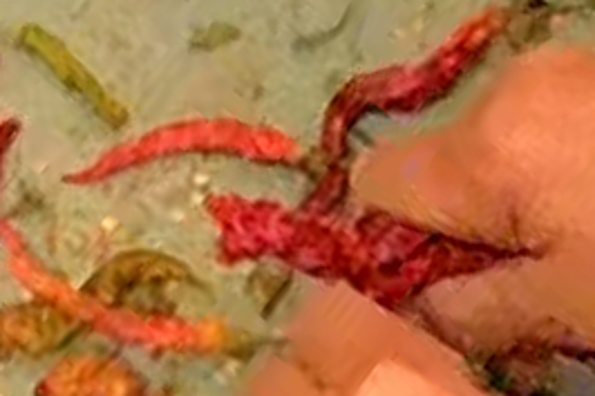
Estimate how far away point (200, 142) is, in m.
0.42
